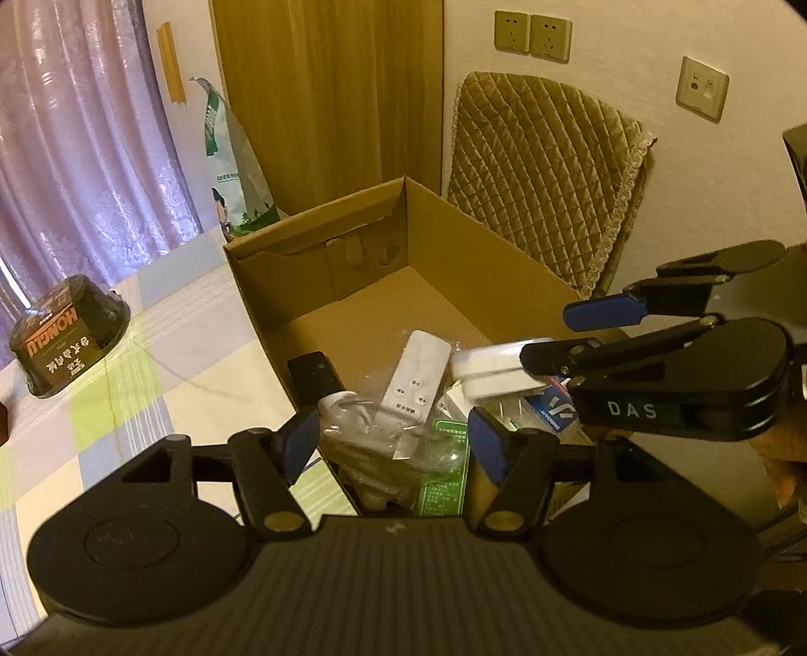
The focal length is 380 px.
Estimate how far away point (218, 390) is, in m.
0.367
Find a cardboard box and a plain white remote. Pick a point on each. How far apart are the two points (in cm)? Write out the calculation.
Cardboard box: at (385, 260), depth ≈ 45.1 cm
Plain white remote: at (413, 388), depth ≈ 30.2 cm
Gap across the image ≈ 13.1 cm
Depth gap = 45.1 − 30.2 = 14.9 cm
Straight-line distance = √(gap across the image² + depth gap²) = √(13.1² + 14.9²) = 19.8 cm
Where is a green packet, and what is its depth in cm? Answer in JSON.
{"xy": [441, 497], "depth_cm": 23.2}
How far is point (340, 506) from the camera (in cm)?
28.5
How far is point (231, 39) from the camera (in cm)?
41.5
